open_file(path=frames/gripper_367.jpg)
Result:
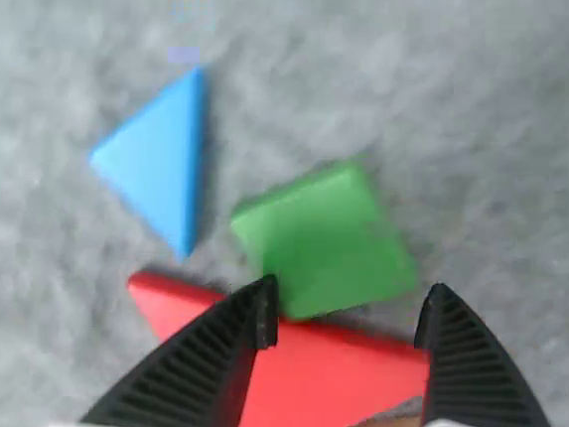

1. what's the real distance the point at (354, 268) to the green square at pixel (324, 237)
1.1 cm
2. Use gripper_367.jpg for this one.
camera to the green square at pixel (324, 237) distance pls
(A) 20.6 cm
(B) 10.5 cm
B
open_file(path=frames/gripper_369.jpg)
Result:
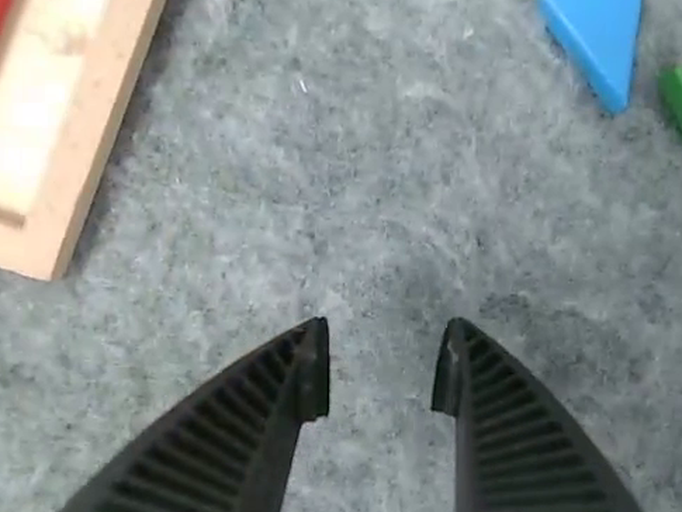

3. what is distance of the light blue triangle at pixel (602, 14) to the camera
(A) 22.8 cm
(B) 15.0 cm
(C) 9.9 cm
B
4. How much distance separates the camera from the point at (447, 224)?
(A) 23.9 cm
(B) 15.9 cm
B
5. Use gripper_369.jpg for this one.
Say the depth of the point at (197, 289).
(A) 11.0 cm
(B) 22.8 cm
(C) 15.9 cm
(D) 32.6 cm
C
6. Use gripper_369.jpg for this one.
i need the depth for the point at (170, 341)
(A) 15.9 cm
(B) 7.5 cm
A
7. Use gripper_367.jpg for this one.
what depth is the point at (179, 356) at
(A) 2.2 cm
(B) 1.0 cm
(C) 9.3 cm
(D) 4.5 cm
C
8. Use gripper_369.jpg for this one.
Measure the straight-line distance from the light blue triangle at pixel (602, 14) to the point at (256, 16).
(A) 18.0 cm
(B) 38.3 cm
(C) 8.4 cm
C
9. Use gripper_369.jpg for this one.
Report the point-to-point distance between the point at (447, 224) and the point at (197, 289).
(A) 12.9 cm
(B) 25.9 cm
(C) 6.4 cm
C
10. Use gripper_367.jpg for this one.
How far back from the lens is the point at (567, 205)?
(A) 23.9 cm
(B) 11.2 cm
B
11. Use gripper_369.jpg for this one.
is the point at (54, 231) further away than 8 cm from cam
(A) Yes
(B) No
A
